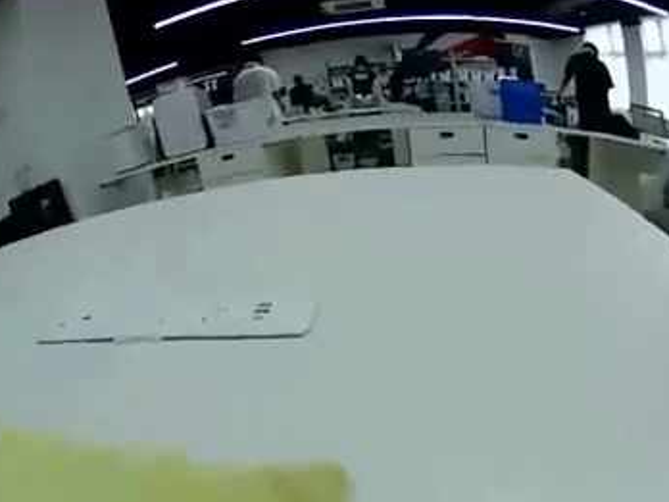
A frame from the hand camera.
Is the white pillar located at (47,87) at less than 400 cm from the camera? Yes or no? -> yes
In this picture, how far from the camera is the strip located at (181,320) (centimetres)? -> approximately 32.9 cm
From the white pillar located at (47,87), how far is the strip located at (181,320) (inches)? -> approximately 106.7 in
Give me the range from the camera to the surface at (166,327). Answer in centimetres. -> approximately 31.8 cm
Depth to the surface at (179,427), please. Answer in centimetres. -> approximately 20.6 cm
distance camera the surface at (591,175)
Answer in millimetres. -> approximately 2751 mm
